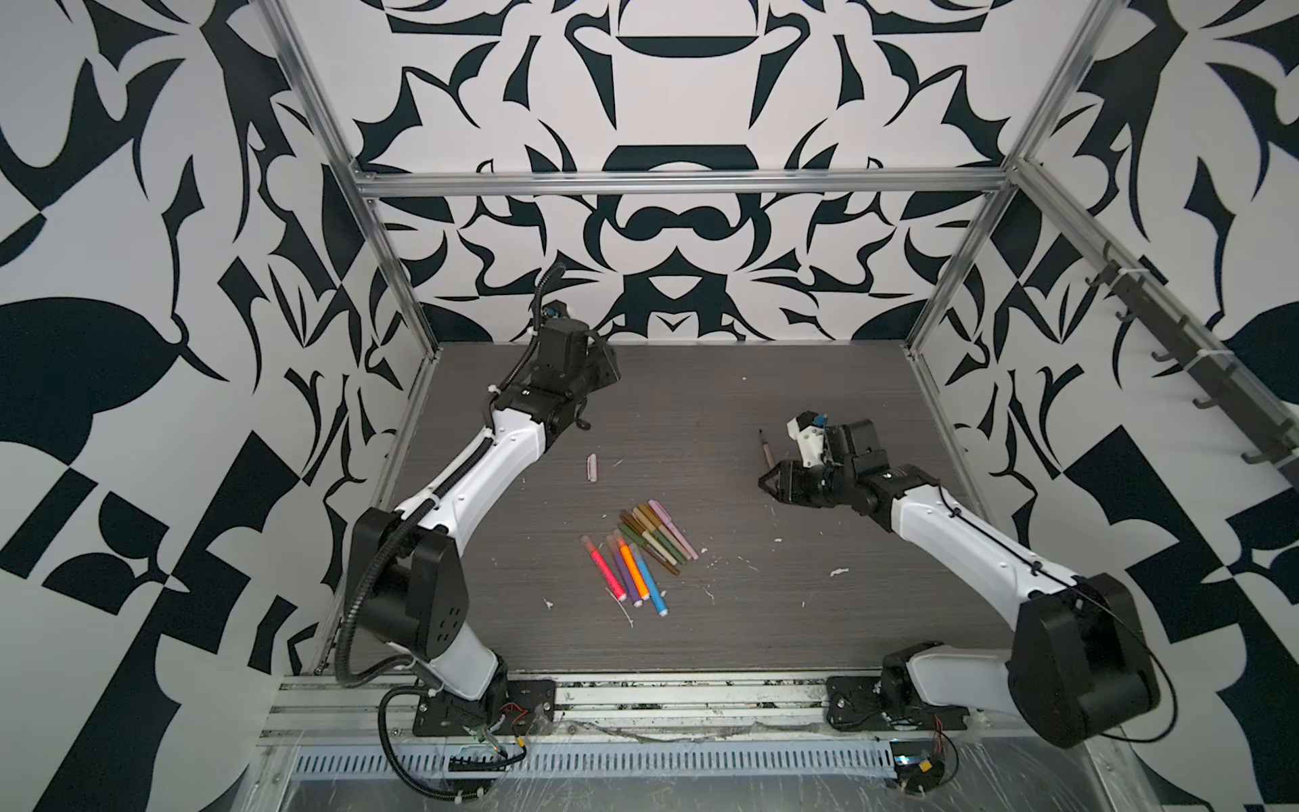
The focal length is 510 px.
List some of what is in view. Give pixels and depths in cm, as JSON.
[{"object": "tan pen ochre cap", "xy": [641, 505], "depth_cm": 95.5}, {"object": "white cable duct", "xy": [660, 757], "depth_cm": 71.3}, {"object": "cream pen brown cap", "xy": [625, 515], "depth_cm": 94.3}, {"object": "brown pen green cap", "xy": [635, 538], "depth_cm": 91.5}]
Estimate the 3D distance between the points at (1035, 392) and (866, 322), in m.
0.425
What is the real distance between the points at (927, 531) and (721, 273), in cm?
72.4
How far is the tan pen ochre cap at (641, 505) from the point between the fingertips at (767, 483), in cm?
23.9
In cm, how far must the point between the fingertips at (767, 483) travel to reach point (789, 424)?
11.1
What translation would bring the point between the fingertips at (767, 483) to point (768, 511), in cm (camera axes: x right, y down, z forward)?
2.2, 6.7, 8.8
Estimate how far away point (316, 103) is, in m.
0.828
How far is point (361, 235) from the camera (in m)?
1.010
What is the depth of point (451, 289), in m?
1.156
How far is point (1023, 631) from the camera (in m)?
0.439
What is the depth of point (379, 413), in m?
1.019
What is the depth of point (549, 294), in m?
1.168
